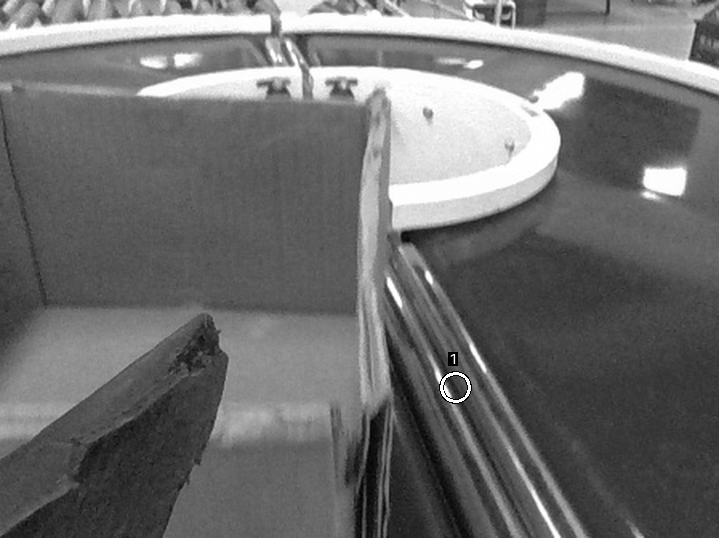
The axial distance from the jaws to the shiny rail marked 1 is 268 millimetres.
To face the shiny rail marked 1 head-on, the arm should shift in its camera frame down.
